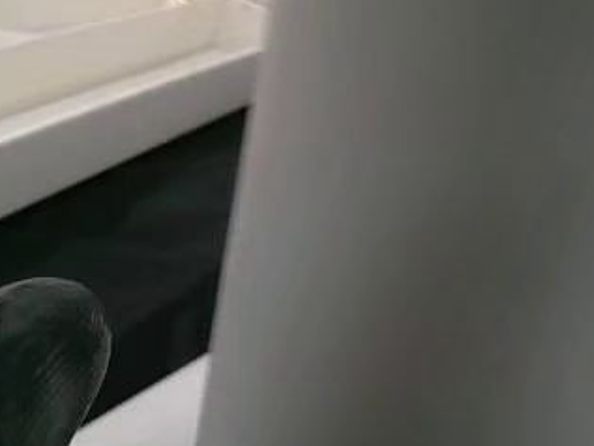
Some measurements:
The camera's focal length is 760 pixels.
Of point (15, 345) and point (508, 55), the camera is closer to point (508, 55).
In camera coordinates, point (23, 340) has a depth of 74 millimetres.
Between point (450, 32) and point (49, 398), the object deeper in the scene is point (49, 398).
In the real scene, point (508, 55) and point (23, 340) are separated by 52 millimetres, point to point.
